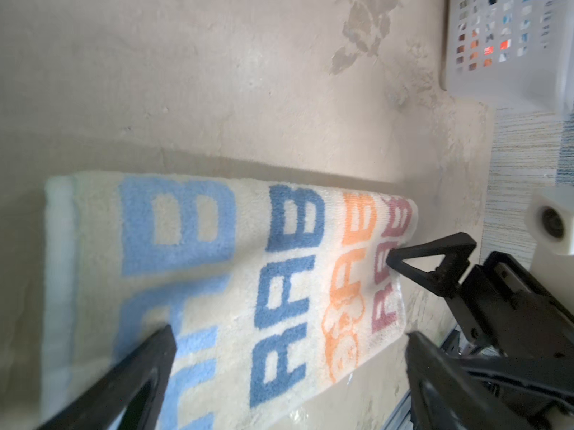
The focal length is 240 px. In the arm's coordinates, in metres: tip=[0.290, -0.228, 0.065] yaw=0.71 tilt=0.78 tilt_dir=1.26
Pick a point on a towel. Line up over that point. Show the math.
Towel: at (250, 262)
Going straight down, the gripper lands at: (241, 311)
Error right in the picture ~ 0.004 m
Error up in the picture ~ 0.023 m
Picture right, in the arm's axes = (cos(yaw), sin(yaw)) = (cos(0.71), sin(0.71)) = (0.758, 0.652)
Picture up, in the arm's axes = (-sin(yaw), cos(yaw)) = (-0.652, 0.758)
Move = error right * picture right + error up * picture up = 0.004 * (0.758, 0.652) + 0.023 * (-0.652, 0.758) = (-0.012, 0.020) m
Target = tip + move = (0.290, -0.228) + (-0.012, 0.020) = (0.278, -0.208) m
Length of the move = sqrt((-0.012)**2 + 0.020**2) = 0.023 m
Already lined up (within 0.02 m)? 0.023 >= 0.02, so no
